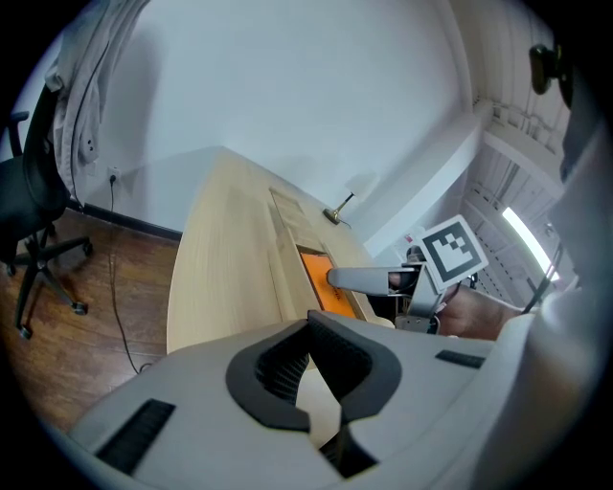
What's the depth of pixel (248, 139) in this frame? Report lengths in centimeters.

59.4 centimeters.

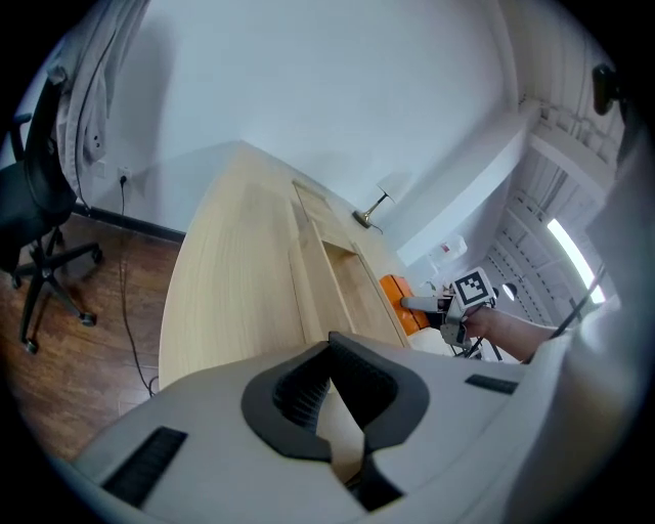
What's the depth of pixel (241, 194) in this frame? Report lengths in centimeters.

28.7 centimeters.

